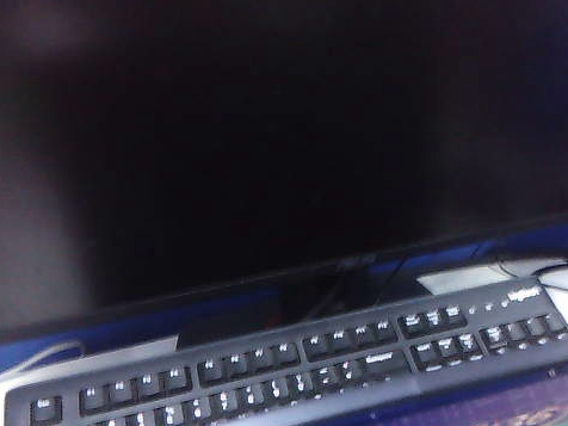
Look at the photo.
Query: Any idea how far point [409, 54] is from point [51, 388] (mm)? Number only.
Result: 332
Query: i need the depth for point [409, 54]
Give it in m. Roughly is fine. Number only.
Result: 0.31
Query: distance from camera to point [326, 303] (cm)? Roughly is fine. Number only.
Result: 43
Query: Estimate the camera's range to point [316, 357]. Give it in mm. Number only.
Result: 410
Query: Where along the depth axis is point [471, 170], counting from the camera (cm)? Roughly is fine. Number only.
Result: 37
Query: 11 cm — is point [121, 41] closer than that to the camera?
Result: No
